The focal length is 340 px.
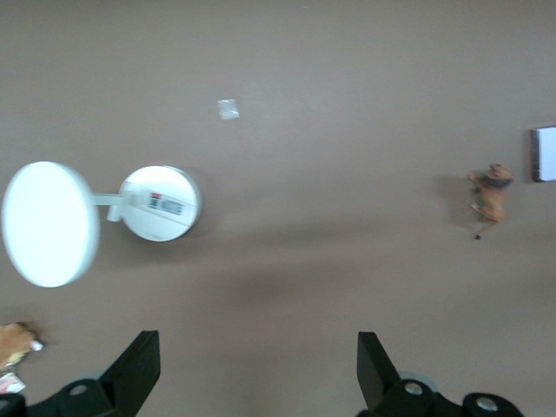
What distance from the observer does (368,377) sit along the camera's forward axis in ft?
0.43

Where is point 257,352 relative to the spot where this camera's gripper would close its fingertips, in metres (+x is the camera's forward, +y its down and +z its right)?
(0.428, 0.185, -0.031)

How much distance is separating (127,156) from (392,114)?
1.413 feet

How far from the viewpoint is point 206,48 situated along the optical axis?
20.36 inches

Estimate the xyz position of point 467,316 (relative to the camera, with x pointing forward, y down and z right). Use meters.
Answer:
(0.592, 0.185, 0.332)

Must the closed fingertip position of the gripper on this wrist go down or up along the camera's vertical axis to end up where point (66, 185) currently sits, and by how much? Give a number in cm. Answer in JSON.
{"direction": "up", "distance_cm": 8.6}

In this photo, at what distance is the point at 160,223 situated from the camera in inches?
20.53

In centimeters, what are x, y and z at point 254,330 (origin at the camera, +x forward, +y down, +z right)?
(58.6, 20.6, -4.6)

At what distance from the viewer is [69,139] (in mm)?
532

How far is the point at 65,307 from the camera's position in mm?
571

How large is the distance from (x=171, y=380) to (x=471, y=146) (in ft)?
2.15

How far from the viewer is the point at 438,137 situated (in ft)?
1.79

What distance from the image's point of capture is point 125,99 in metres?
0.53

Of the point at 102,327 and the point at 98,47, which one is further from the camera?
the point at 102,327

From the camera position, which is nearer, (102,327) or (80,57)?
(80,57)

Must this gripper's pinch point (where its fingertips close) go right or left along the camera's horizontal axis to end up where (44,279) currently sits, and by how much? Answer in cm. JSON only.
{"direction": "left", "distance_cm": 21.0}

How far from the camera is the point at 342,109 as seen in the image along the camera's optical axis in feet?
1.76

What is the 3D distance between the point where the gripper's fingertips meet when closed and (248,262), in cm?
40.7

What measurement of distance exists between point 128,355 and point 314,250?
0.46 metres

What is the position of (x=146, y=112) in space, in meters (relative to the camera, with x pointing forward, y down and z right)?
(0.529, -0.158, -0.212)

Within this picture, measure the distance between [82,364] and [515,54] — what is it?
0.89 m

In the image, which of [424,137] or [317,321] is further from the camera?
[317,321]

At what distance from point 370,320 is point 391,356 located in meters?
0.08

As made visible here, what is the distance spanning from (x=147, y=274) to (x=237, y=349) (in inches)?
8.02

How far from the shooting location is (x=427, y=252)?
57.3 centimetres
